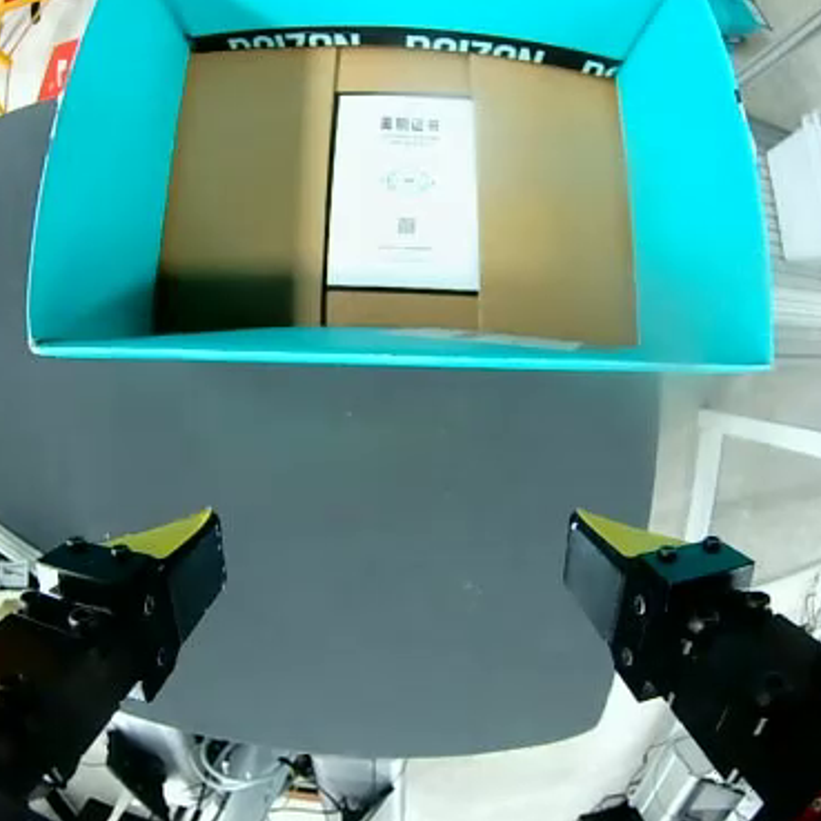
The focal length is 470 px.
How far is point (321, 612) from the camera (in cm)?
35.1
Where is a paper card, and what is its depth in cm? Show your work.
Position in the image: (406, 192)
Endpoints: (330, 190), (477, 195)
Apparent size = sqrt((477 - 330)**2 + (195 - 190)**2) = 147 px
True size ~ 11.5 cm
Depth = focal length * true size / apparent size = 470 * 11.5 / 147 = 36.8 cm
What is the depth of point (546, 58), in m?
0.334
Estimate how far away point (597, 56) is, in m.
0.320
